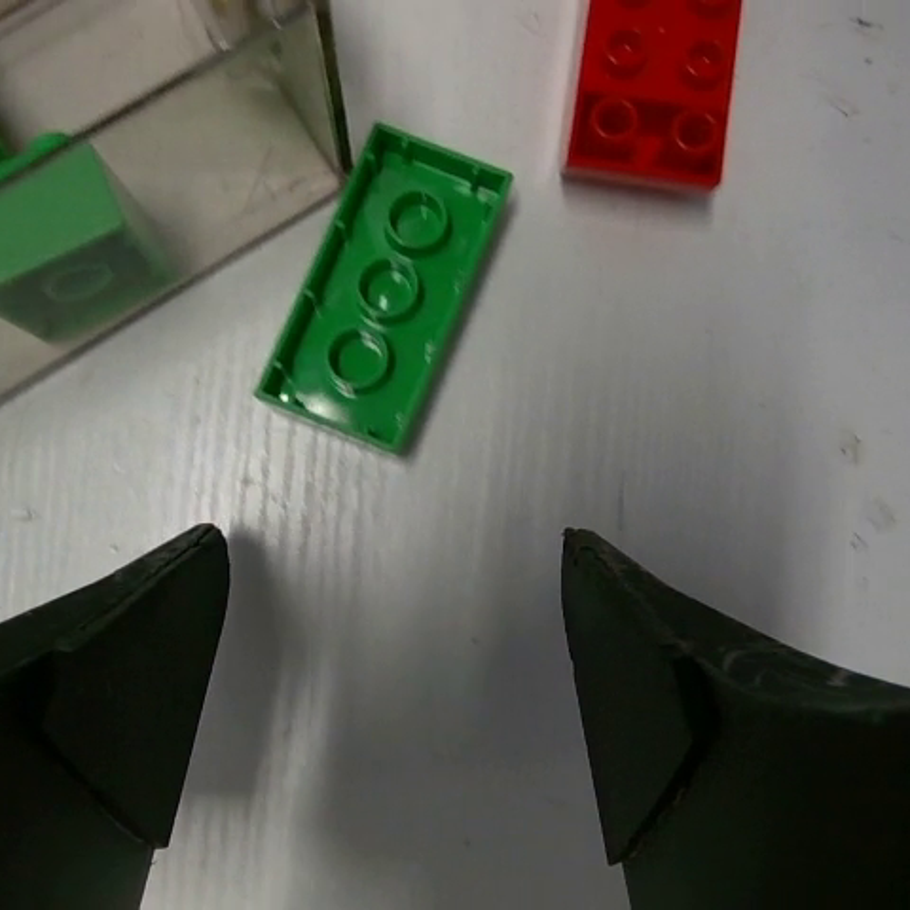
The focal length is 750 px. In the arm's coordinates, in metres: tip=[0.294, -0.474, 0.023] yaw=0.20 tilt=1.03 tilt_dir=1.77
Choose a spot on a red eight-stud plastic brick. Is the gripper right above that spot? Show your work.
Red eight-stud plastic brick: at (656, 57)
Going straight down, the gripper lands at: (393, 547)
Gap right in the image ≈ 0.054 m
Gap up in the image ≈ 0.098 m
Image right, in the arm's axes = (cos(yaw), sin(yaw)) = (cos(0.20), sin(0.20)) = (0.980, 0.199)
Image up, in the arm's axes = (-sin(yaw), cos(yaw)) = (-0.199, 0.980)
Move = gap right * image right + gap up * image up = 0.054 * (0.980, 0.199) + 0.098 * (-0.199, 0.980) = (0.033, 0.107) m
Goal = tip + move = (0.294, -0.474) + (0.033, 0.107) = (0.327, -0.367) m
Length of the move = sqrt(0.033^2 + 0.107^2) = 0.112 m
Lined up (within 0.02 m)? 0.112 >= 0.02, so no
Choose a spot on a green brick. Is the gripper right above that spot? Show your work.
Green brick: at (55, 251)
Going straight down, the gripper lands at: (393, 547)
Gap right in the image ≈ -0.058 m
Gap up in the image ≈ 0.048 m
Image right, in the arm's axes = (cos(yaw), sin(yaw)) = (cos(0.20), sin(0.20)) = (0.980, 0.199)
Image up, in the arm's axes = (-sin(yaw), cos(yaw)) = (-0.199, 0.980)
Move = gap right * image right + gap up * image up = -0.058 * (0.980, 0.199) + 0.048 * (-0.199, 0.980) = (-0.066, 0.035) m
Goal = tip + move = (0.294, -0.474) + (-0.066, 0.035) = (0.228, -0.439) m
Length of the move = sqrt((-0.066)^2 + 0.035^2) = 0.075 m
Lined up (within 0.02 m)? 0.075 >= 0.02, so no
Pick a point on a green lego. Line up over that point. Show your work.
Green lego: at (353, 364)
Going straight down, the gripper lands at: (393, 547)
Gap right in the image ≈ -0.009 m
Gap up in the image ≈ 0.037 m
Image right, in the arm's axes = (cos(yaw), sin(yaw)) = (cos(0.20), sin(0.20)) = (0.980, 0.199)
Image up, in the arm's axes = (-sin(yaw), cos(yaw)) = (-0.199, 0.980)
Move = gap right * image right + gap up * image up = -0.009 * (0.980, 0.199) + 0.037 * (-0.199, 0.980) = (-0.016, 0.034) m
Goal = tip + move = (0.294, -0.474) + (-0.016, 0.034) = (0.278, -0.440) m
Length of the move = sqrt((-0.016)^2 + 0.034^2) = 0.038 m
Lined up to begin with (within 0.02 m)? 0.038 >= 0.02, so no
